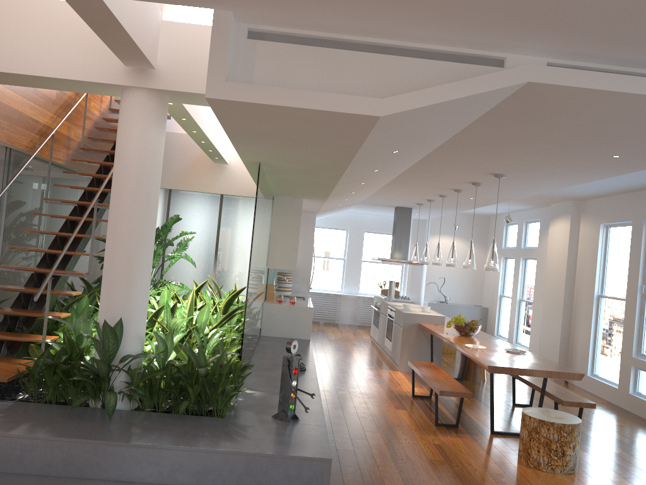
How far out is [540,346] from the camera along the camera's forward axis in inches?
357

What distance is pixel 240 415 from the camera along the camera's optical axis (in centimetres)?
393

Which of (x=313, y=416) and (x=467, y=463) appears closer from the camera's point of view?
(x=313, y=416)

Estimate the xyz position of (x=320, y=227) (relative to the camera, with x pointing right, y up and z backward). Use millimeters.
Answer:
(-51, 340, -12847)

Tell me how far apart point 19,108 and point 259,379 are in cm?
336

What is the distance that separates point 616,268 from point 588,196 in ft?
3.53

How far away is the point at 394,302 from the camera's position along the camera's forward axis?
9656mm

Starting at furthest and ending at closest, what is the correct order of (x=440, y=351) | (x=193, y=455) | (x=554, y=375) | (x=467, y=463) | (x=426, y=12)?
(x=440, y=351) > (x=554, y=375) > (x=467, y=463) > (x=193, y=455) > (x=426, y=12)

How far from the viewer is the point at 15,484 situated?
3034 mm

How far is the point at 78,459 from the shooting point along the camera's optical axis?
3.19m

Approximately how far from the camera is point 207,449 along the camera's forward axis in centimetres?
323

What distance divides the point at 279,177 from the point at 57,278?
224 cm

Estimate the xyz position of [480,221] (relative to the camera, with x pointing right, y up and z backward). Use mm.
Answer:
(3478, 467, -12364)

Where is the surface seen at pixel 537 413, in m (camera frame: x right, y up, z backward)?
(1.78, -1.42, -4.64)

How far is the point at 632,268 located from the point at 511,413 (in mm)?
2549

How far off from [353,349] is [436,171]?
4.36 meters

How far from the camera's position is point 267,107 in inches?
111

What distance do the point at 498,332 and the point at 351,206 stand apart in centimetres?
403

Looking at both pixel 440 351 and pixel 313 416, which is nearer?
pixel 313 416

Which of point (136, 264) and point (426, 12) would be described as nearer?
point (426, 12)

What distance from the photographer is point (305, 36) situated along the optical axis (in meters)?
2.94

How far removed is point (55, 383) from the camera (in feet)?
12.3

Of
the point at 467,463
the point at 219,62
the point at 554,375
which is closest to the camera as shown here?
the point at 219,62
